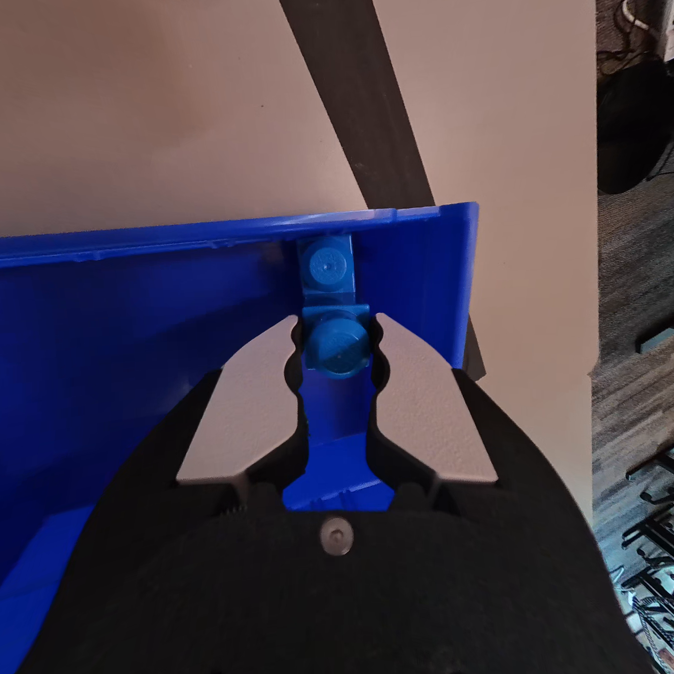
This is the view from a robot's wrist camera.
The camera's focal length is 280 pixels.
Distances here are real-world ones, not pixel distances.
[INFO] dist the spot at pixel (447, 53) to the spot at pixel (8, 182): 254 mm.
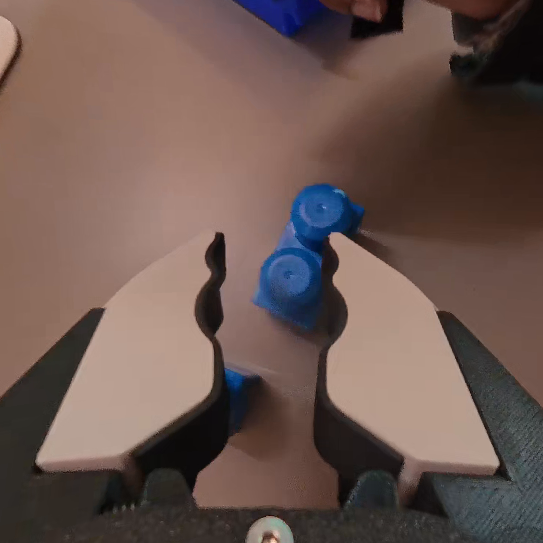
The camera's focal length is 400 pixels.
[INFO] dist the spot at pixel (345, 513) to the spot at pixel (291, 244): 144 mm.
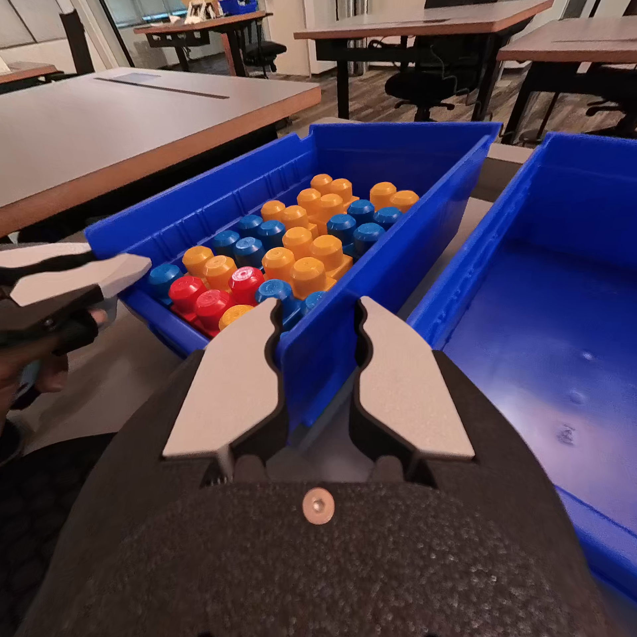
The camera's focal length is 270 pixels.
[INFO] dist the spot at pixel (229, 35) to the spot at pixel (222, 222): 3305 mm.
